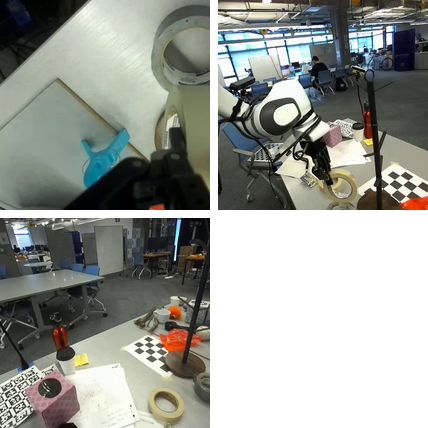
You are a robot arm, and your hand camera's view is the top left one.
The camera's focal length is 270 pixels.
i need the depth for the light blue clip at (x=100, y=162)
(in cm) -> It's roughly 39.3 centimetres from the lens.
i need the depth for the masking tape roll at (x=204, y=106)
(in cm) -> It's roughly 16.9 centimetres from the lens.
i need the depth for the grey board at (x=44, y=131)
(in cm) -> It's roughly 48.1 centimetres from the lens.
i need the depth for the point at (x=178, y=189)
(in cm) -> It's roughly 9.1 centimetres from the lens.
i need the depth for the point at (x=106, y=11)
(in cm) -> It's roughly 34.7 centimetres from the lens.
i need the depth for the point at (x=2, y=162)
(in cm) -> It's roughly 54.8 centimetres from the lens.
